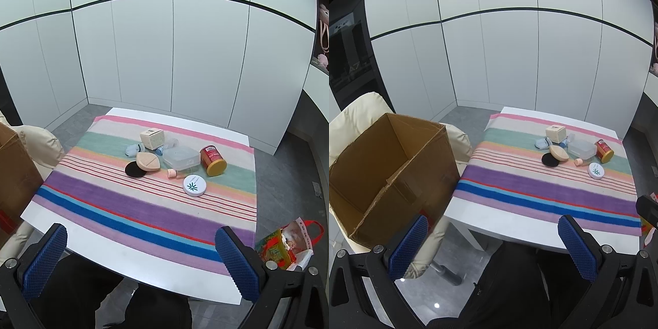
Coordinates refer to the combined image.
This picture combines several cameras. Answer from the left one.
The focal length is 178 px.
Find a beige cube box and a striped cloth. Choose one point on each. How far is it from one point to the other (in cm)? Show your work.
Beige cube box: at (152, 138), depth ≈ 46.8 cm
Striped cloth: at (139, 201), depth ≈ 40.2 cm
Gap across the image ≈ 16.1 cm
Depth gap = 46.8 - 40.2 = 6.6 cm
Distance = √(gap across the image² + depth gap²) = √(16.1² + 6.6²) = 17.4 cm
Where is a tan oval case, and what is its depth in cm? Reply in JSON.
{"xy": [148, 162], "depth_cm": 44.1}
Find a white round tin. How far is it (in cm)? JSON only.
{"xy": [194, 186], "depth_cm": 40.1}
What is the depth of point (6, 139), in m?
0.43
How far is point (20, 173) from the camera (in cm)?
37.5
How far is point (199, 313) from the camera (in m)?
0.57
